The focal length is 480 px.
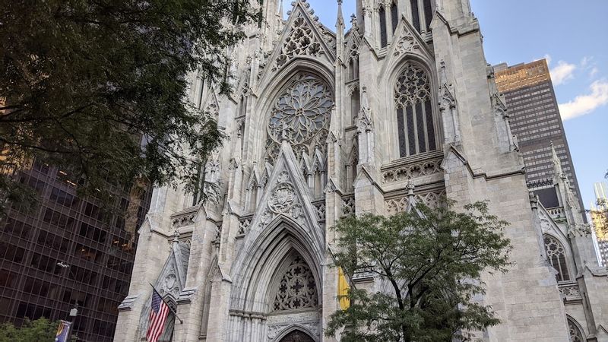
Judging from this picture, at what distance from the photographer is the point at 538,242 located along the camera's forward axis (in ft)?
58.0

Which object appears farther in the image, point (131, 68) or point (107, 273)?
point (107, 273)

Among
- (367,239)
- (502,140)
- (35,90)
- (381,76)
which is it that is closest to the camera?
(35,90)

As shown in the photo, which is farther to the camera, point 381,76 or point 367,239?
point 381,76

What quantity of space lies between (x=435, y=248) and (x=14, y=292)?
31704 mm

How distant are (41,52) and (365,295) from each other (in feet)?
31.9

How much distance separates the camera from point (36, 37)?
7879 mm

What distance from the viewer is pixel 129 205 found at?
125ft

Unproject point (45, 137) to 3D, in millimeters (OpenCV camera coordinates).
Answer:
(-5335, -699, 9922)

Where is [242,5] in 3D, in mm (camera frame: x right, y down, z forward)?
(-1519, -4104, 11914)

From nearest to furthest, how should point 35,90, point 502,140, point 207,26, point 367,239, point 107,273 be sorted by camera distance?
point 35,90 → point 207,26 → point 367,239 → point 502,140 → point 107,273

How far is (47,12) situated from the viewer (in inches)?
296

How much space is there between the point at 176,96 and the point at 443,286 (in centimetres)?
841

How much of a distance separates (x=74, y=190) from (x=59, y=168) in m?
30.3

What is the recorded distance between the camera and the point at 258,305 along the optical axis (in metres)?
22.1

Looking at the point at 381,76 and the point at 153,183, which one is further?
the point at 381,76

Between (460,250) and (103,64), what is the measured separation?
990 centimetres

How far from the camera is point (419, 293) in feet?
42.8

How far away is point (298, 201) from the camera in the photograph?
73.7 feet

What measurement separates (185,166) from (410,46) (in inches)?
614

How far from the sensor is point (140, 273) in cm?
2436

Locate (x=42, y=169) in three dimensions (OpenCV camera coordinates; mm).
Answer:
(-20078, -88, 36906)

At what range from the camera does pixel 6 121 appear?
8.82m
